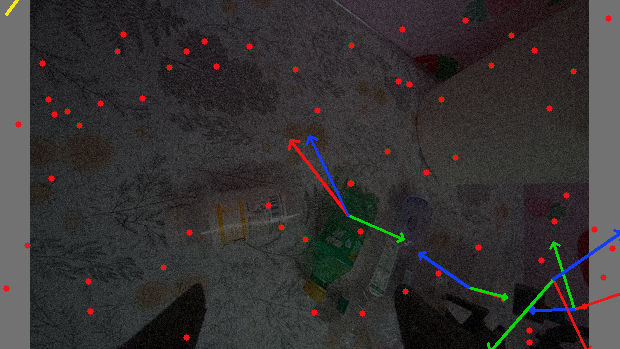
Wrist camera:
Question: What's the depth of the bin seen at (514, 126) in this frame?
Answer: The camera is 285 mm from the bin seen at (514, 126).

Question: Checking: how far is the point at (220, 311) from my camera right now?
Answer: The point at (220, 311) sits about 249 mm away.

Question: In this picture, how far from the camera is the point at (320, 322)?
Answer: Somewhere near 302 mm.

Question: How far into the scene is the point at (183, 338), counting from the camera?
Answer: Maybe 79 mm.

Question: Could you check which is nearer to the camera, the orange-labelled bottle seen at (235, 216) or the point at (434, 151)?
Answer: The nearer one is the orange-labelled bottle seen at (235, 216).

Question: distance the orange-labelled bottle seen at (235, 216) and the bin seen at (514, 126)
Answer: I'd say 404 mm.

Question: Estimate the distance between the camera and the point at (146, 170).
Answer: Depth: 229 mm.

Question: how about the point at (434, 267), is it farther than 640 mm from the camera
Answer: no

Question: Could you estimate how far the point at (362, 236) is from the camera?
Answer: Roughly 275 mm.

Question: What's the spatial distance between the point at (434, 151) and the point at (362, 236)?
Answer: ~260 mm

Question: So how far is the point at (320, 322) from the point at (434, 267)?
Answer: Approximately 209 mm.

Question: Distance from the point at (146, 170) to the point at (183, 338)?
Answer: Around 214 mm.

